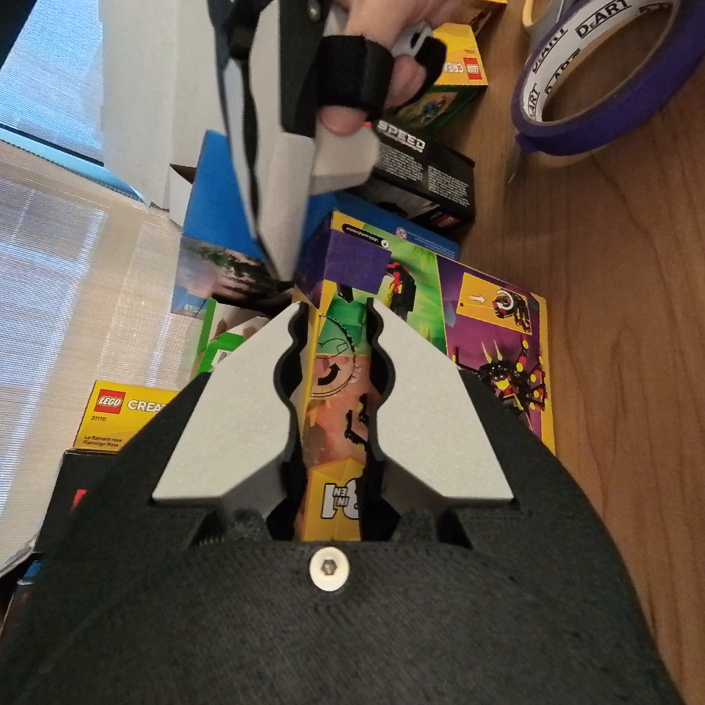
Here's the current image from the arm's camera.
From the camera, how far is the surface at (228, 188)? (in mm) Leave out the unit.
204
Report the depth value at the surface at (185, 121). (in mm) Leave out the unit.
425
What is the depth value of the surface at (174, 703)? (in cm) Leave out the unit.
4.0
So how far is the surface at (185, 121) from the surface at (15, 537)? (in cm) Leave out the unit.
60.9
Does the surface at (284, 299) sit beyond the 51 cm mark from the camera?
no
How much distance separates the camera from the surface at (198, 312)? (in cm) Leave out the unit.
37.9
